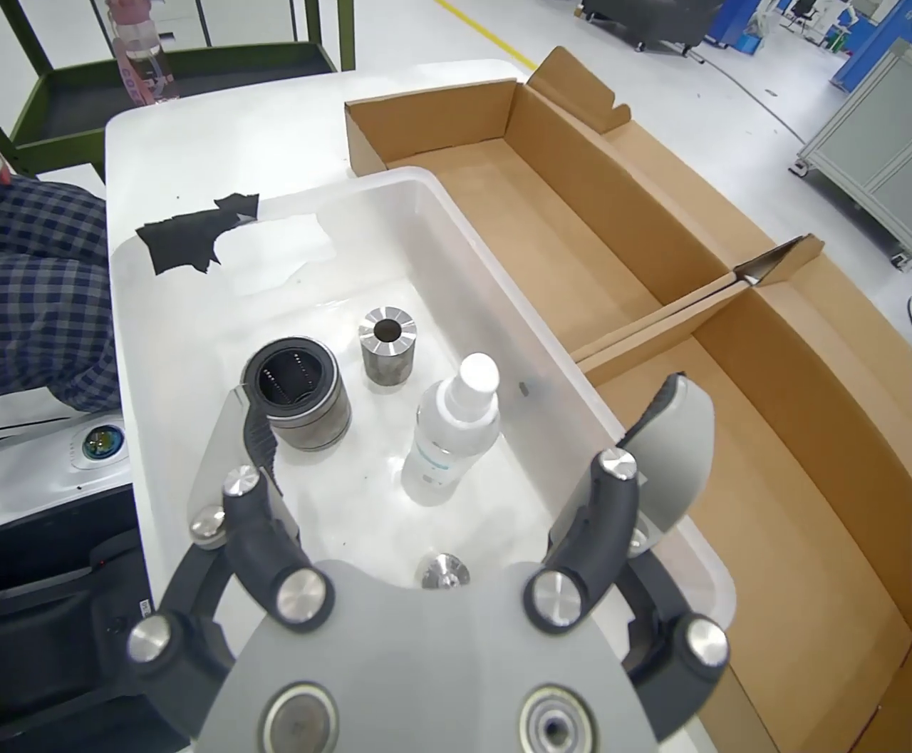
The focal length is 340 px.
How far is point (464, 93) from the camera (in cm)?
35.7
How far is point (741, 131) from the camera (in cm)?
199.2
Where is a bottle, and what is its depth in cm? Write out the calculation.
Position in the image: (452, 436)
Edge pixels: (419, 401), (482, 455)
Size in the image = sqrt((482 - 419)^2 + (455 - 401)^2) = 83 px
Actual size: about 3.6 cm
Depth = focal length * actual size / size in the image = 340 * 3.6 / 83 = 14.7 cm
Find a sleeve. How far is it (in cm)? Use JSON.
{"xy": [385, 344], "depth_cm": 21.7}
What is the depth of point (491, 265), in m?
0.197
